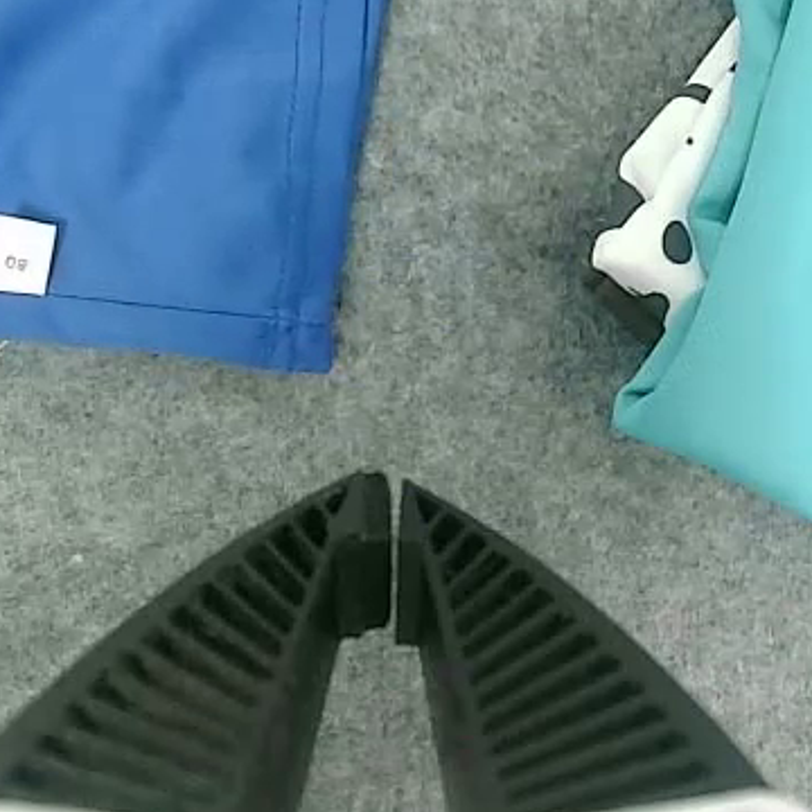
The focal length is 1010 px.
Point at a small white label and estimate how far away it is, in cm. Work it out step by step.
Position in the image: (19, 246)
Endpoints: (10, 291), (23, 220)
Size in pixels = sqrt((23 - 10)^2 + (291 - 220)^2) = 72 px
Actual size: about 1.6 cm
Distance from the camera = focal length * actual size / size in pixels = 1010 * 1.6 / 72 = 22.4 cm
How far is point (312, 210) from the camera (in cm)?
24.7
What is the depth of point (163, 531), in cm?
24.6
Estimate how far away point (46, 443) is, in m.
0.241
